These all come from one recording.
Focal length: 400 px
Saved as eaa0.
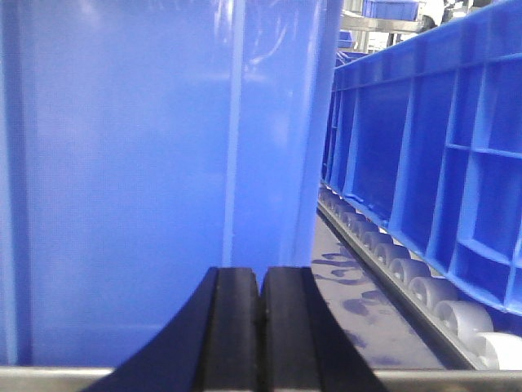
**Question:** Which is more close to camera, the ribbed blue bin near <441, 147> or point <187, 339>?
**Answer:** Point <187, 339> is nearer the lens.

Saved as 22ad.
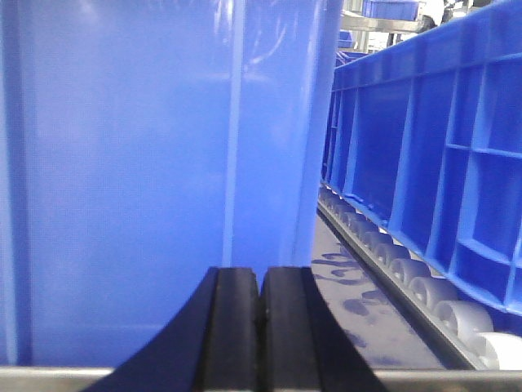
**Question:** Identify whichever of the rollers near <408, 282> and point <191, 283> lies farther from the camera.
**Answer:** The rollers near <408, 282> are the farther one.

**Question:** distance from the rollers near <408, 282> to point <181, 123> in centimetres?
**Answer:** roughly 22.9 cm

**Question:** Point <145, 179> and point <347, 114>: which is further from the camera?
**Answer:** My answer is point <347, 114>.

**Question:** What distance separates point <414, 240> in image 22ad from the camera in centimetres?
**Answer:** 32.0 cm or so.

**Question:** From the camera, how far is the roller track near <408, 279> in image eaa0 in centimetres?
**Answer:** That's 30.8 cm.

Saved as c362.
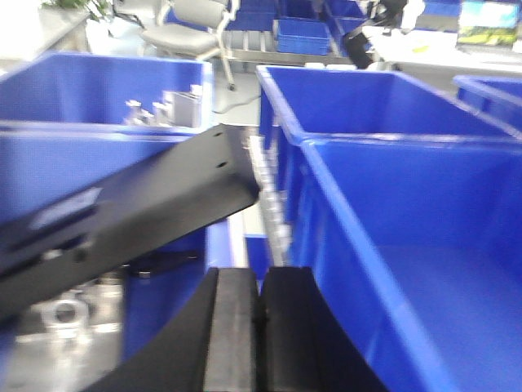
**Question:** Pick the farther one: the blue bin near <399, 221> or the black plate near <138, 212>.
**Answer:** I think the blue bin.

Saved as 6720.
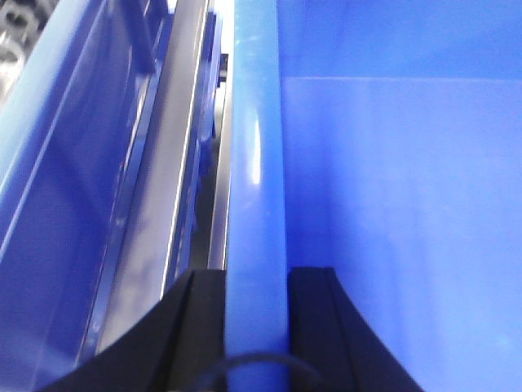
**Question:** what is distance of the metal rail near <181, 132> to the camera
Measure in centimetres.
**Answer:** Close to 36.3 cm.

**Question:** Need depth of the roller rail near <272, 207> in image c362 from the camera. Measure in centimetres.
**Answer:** That's 70.3 cm.

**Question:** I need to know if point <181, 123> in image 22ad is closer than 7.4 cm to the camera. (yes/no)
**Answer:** No

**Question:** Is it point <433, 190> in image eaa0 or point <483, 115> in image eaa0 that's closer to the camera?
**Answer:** Point <483, 115> in image eaa0 is nearer the lens.

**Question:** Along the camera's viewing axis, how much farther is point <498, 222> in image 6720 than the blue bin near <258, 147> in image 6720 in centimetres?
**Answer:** by 15.7 cm

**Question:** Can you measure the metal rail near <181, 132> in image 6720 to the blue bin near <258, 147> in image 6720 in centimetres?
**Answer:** Roughly 24.9 cm.

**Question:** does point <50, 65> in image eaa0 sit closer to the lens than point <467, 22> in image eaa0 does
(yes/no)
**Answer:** Yes

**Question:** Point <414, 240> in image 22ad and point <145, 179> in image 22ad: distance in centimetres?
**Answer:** About 23.4 cm apart.

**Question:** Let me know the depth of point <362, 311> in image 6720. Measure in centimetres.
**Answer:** 25.5 cm.

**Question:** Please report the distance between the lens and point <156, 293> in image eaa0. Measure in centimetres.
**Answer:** The camera is 20.2 cm from point <156, 293> in image eaa0.

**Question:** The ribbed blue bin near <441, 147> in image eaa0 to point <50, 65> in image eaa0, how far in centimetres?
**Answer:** ~24.7 cm

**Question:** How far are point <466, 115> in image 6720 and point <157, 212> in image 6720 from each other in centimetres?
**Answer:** Best guess: 25.4 cm.

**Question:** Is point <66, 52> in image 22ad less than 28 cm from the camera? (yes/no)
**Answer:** Yes

